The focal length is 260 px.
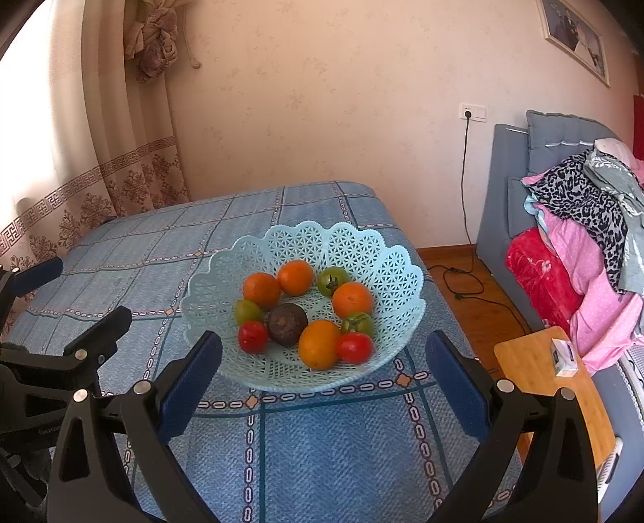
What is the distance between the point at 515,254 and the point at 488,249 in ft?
0.954

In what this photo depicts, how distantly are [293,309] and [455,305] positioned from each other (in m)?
1.200

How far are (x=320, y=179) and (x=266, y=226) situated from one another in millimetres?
867

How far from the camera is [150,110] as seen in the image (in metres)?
0.842

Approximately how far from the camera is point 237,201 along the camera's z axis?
55.6cm

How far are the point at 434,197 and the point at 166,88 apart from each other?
5.056 feet

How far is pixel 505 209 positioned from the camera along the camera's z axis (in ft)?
3.626

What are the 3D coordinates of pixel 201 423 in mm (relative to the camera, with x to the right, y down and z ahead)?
(-101, 136, 163)

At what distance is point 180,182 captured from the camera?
3.666ft

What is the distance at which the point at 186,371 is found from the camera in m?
0.072

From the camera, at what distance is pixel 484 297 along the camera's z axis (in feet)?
3.859

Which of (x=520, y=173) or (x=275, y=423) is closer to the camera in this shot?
(x=275, y=423)

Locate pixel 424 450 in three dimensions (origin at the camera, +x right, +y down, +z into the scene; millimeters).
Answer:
(73, 133, 132)

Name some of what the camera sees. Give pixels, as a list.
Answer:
- side table (539, 376)
- small box (563, 357)

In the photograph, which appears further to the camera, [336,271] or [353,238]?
[353,238]

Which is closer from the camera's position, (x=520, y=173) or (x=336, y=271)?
(x=336, y=271)

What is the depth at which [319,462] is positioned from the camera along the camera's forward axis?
0.436 feet

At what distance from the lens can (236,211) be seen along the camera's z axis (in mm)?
504
